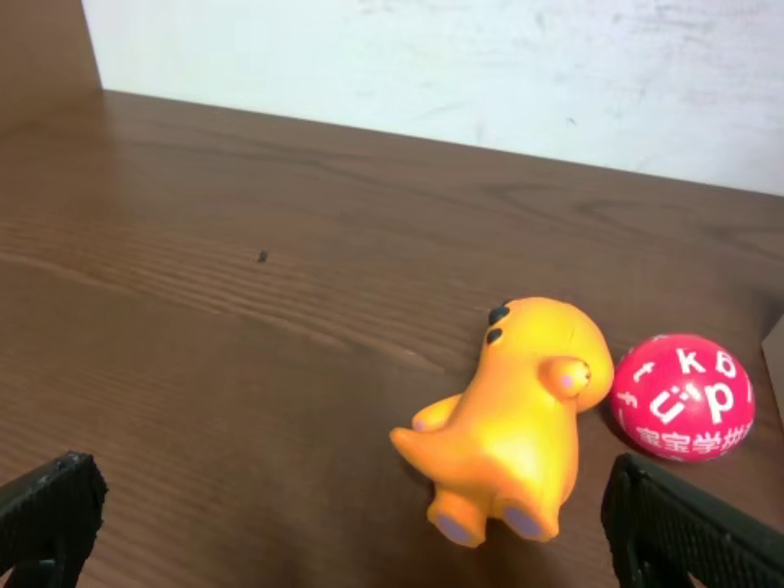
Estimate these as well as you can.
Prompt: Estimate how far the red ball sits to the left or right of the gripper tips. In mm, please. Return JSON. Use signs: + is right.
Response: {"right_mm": 158}

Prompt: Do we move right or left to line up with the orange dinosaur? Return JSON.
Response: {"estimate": "right"}

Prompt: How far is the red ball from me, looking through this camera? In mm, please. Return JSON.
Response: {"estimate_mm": 245}

